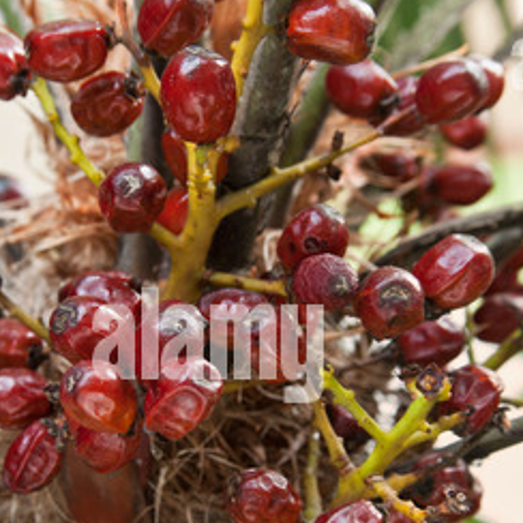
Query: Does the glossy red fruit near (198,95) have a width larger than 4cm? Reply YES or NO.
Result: NO
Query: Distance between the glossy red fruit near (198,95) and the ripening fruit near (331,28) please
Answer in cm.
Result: 3.2cm
